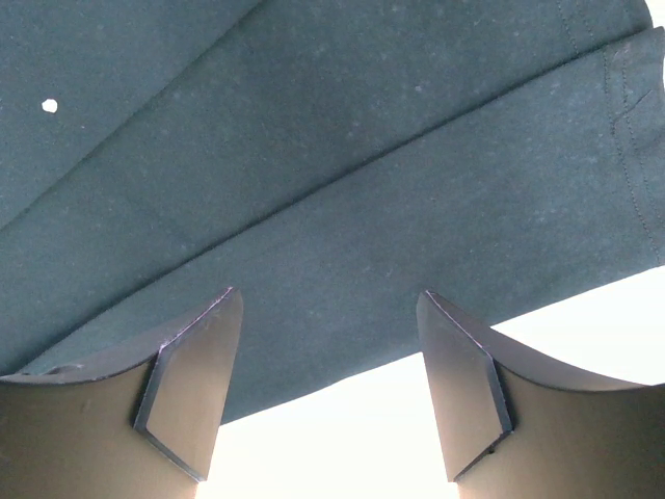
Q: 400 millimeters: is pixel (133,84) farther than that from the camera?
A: No
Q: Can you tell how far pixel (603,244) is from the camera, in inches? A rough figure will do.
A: It's about 8 inches away.
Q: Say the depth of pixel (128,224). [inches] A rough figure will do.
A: The depth is 9 inches.
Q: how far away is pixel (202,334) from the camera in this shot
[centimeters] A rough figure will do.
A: 11 centimeters from the camera.
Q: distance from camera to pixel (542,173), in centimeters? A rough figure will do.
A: Estimated at 20 centimeters.
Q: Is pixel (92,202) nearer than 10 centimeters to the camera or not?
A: No
